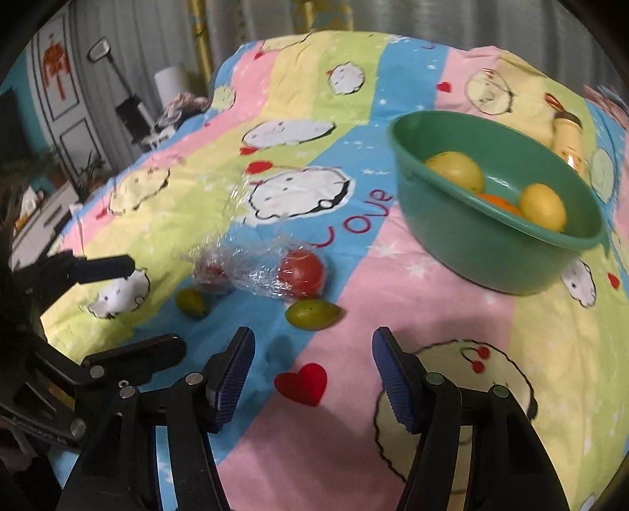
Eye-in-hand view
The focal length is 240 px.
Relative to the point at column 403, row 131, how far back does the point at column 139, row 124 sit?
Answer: Approximately 70.5 centimetres.
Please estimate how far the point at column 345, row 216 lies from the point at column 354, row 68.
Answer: Approximately 37.4 centimetres.
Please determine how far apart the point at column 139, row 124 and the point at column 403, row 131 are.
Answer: Approximately 140.8 centimetres.
